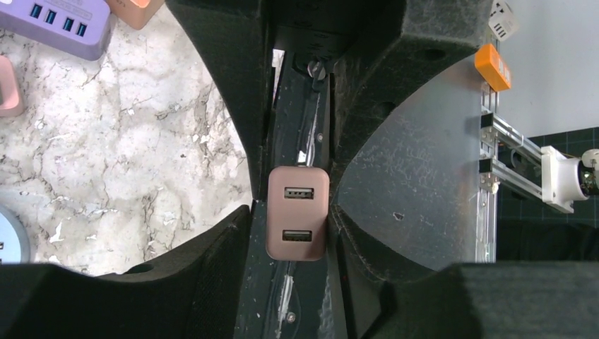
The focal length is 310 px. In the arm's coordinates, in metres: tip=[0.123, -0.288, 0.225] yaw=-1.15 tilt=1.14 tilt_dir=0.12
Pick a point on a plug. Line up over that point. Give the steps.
Plug: at (298, 183)
Spot straight below the gripper: (287, 211)
Error right in the picture ≈ -0.007 m (measured parallel to the ground, though from here the point appears right of the landing spot)
Error up in the picture ≈ 0.011 m
Picture right, in the arm's axes = (cos(yaw), sin(yaw)) = (cos(-1.15), sin(-1.15)) = (0.408, -0.913)
Picture up, in the arm's axes = (-sin(yaw), cos(yaw)) = (0.913, 0.408)
Move = error right × picture right + error up × picture up = -0.007 × (0.408, -0.913) + 0.011 × (0.913, 0.408) = (0.007, 0.011) m
Target = tip + move = (0.123, -0.288) + (0.007, 0.011) = (0.130, -0.277) m
Length of the move = √(0.007² + 0.011²) = 0.013 m
Lined up before the move (within 0.02 m)? 0.013 < 0.02, so yes
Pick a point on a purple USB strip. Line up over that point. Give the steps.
Purple USB strip: at (65, 24)
Spot straight below the gripper: (287, 211)
Error right in the picture ≈ -0.119 m
Error up in the picture ≈ 0.165 m
Picture right, in the arm's axes = (cos(yaw), sin(yaw)) = (cos(-1.15), sin(-1.15)) = (0.408, -0.913)
Picture up, in the arm's axes = (-sin(yaw), cos(yaw)) = (0.913, 0.408)
Move = error right × picture right + error up × picture up = -0.119 × (0.408, -0.913) + 0.165 × (0.913, 0.408) = (0.102, 0.176) m
Target = tip + move = (0.123, -0.288) + (0.102, 0.176) = (0.225, -0.112) m
Length of the move = √(0.102² + 0.176²) = 0.203 m
Lined up before the move (within 0.02 m)? 0.203 ≥ 0.02, so no
